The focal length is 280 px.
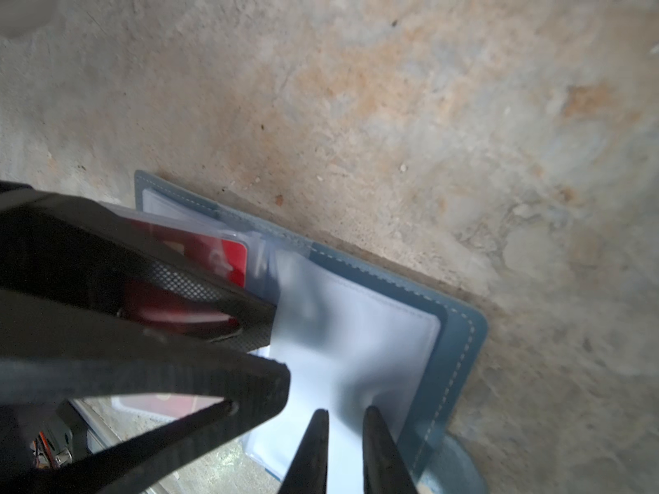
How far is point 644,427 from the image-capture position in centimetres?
6.1

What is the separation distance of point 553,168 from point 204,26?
124 mm

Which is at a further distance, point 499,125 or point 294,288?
point 294,288

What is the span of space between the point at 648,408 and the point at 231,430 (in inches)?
4.09

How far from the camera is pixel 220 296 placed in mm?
99

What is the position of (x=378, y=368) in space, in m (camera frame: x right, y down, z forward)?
(0.016, 0.037, 0.088)

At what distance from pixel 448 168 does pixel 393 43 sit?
35 millimetres

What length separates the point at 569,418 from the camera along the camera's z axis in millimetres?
68

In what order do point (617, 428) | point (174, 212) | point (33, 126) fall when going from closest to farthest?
point (617, 428)
point (174, 212)
point (33, 126)

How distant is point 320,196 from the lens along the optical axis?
0.096 m

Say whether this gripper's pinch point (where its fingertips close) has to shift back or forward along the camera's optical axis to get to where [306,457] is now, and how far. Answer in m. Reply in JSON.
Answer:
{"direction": "back", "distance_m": 0.023}

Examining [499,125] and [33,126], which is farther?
[33,126]

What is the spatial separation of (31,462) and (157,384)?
43 mm

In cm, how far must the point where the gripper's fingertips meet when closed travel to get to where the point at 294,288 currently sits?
4.6

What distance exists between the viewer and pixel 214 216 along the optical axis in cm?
11.9

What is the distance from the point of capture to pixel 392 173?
0.273 feet

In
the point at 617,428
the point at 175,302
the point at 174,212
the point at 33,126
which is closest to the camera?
the point at 617,428

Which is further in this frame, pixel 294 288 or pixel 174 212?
pixel 174 212

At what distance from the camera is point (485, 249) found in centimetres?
7.3

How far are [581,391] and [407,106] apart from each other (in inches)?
3.31

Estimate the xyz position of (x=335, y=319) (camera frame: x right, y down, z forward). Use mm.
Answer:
(2, 24, 95)

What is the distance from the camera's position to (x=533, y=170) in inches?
2.60

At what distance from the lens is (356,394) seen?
9.3 centimetres

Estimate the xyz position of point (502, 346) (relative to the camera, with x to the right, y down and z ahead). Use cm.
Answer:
(4.9, 2.6, 7.4)

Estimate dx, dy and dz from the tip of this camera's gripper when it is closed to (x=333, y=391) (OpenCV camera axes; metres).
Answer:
(-0.001, -0.007, 0.007)

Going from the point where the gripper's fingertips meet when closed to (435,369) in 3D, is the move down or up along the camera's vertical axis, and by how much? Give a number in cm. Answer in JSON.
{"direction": "up", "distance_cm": 2.2}
